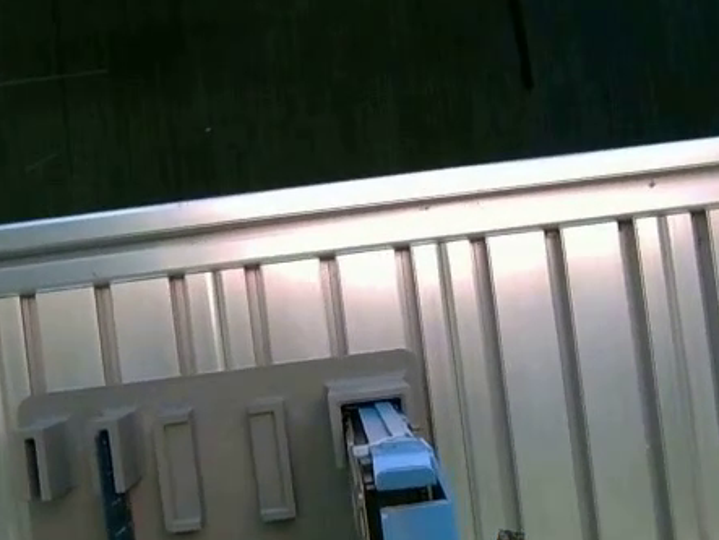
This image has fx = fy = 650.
From where this photo was taken, how far away is the point at <226, 461>? Roughly is fine.
32cm
Please report the distance between the lens and the point at <291, 138>. Roughly is fine.
116cm
Any idea how far the point at <609, 141> is from the point at <107, 493>? Roughly is fine.
113cm
Which one is less deep in the scene, the point at <107, 493> or the point at <525, 112>?
the point at <107, 493>
What's the z-distance of the point at <262, 51> from the camera? Roughly is fine.
116cm
